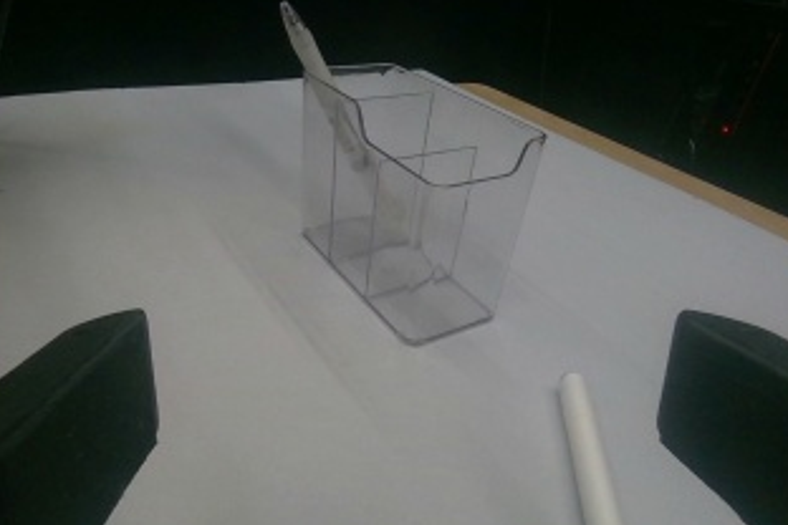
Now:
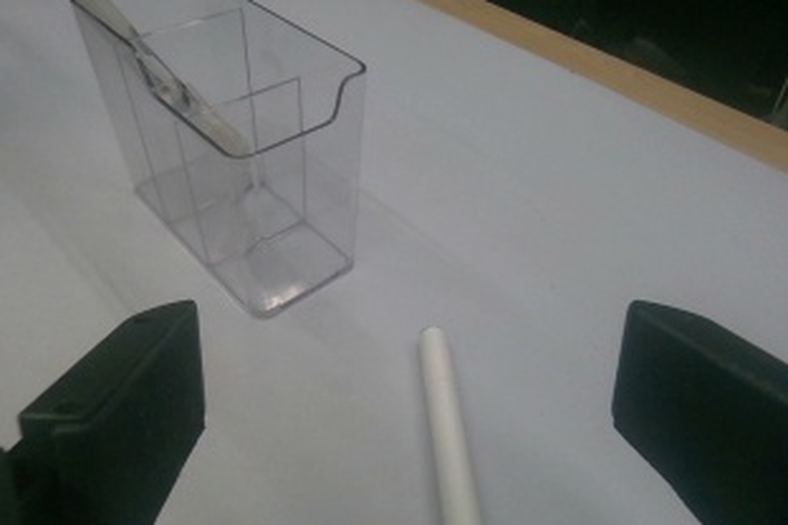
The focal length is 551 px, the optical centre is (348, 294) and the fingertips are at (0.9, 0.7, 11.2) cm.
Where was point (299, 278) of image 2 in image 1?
[446, 319]
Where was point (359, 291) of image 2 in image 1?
[499, 338]
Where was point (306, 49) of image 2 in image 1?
[491, 122]
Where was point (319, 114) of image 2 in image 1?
[498, 169]
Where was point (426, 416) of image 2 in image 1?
[566, 447]
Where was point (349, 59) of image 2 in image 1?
[533, 130]
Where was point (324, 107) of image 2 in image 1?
[503, 164]
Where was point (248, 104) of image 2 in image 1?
[420, 162]
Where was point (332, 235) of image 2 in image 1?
[475, 291]
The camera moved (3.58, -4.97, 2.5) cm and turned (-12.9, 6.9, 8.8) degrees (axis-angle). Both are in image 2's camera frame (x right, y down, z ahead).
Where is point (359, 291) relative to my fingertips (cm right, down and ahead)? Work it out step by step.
In image 1: (499, 338)
Lens distortion: small
With the camera's turn undone = (499, 338) rotated by (12.9, -6.9, -8.8) degrees = (426, 196)
Disparity in y = 196 - 291 = -95 px
Pixels from centre = 196 - 294 = -98 px
Depth = (focal length * move down - pixels from centre * move ahead) / disparity = (551 * (-4.97) - (-98) * 2.5) / (-95) = (-2738.47 - (-245)) / (-95) = -2493.47 / (-95) = 26.2 cm
Right of the camera = (x - centre x) * depth / focal length = (359 - 348) * 26.2 / 551 = 0.5 cm
Down from the camera = (y - centre y) * depth / focal length = (291 - 294) * 26.2 / 551 = -0.1 cm
From the fingertips = (right, down, depth) - fingertips = (0.5, -0.1, 26.2) - (0.9, 0.7, 11.2) = (-0.4, -0.8, 15.0) cm
If I closed now, would that point be between the fingertips? no
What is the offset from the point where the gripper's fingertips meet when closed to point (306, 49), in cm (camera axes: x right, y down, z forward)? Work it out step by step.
In image 1: (491, 122)
Lens distortion: small
With the camera's turn undone = (491, 122) rotated by (12.9, -6.9, -8.8) degrees = (393, -38)
Disparity in x = 393 - 306 = 87 px
Pixels from centre = 393 - 348 = 45 px
Depth = (focal length * move right - pixels from centre * move ahead) / disparity = (551 * 3.58 - 45 * 2.5) / 87 = (1972.58 - 112.5) / 87 = 1860.08 / 87 = 21.4 cm
Right of the camera = (x - centre x) * depth / focal length = (306 - 348) * 21.4 / 551 = -1.6 cm
Down from the camera = (y - centre y) * depth / focal length = (49 - 294) * 21.4 / 551 = -9.5 cm
From the fingertips = (right, down, depth) - fingertips = (-1.6, -9.5, 21.4) - (0.9, 0.7, 11.2) = (-2.5, -10.2, 10.2) cm
If I closed now, would that point be between the fingertips? no
